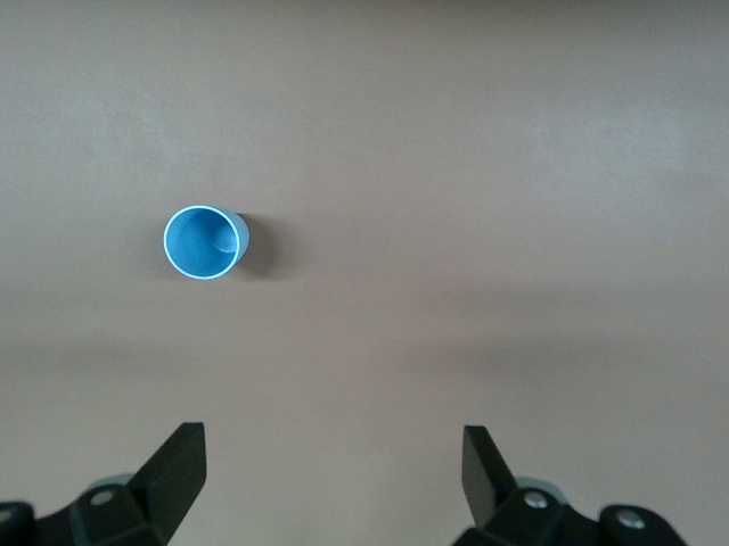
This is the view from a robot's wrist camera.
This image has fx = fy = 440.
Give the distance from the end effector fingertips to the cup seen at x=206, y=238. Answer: I estimate 0.438 meters.
